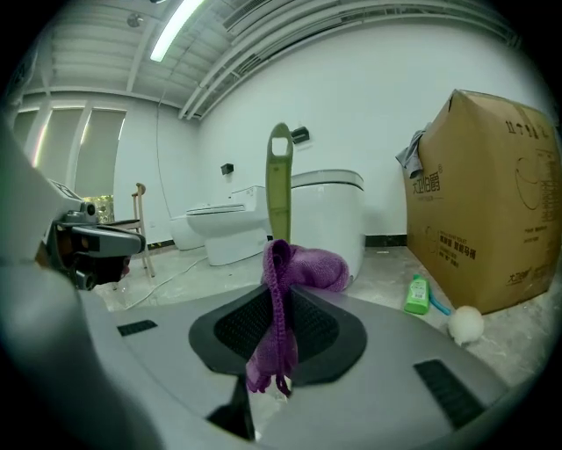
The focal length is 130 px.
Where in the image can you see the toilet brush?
(279, 180)

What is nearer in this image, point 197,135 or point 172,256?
point 172,256

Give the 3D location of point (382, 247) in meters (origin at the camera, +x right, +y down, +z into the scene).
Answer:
(0.789, 0.191, 0.893)

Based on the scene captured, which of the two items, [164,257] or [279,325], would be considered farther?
[164,257]

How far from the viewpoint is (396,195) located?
2.657 ft

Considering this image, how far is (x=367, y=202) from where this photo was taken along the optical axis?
3.088 feet

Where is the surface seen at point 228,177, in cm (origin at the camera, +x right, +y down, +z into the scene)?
(-76.6, -65.1, 179.7)

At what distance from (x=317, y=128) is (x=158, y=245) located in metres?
2.75

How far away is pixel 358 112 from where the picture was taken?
2.713ft

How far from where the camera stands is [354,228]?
464 millimetres

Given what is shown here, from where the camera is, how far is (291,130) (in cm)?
118.3

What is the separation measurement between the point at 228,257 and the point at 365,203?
3.779ft

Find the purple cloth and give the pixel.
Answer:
(306,267)

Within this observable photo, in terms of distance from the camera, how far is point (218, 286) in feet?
2.08

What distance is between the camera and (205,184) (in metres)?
2.17

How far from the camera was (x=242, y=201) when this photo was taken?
121.6cm

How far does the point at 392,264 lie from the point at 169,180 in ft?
10.04

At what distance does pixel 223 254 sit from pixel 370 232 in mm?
1165

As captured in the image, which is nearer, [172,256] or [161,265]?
[161,265]
